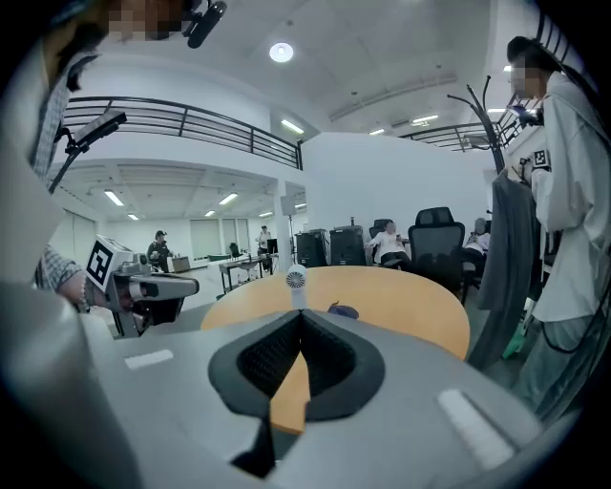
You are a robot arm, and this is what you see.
- Where in the image can you see any cloth?
- (343, 310)
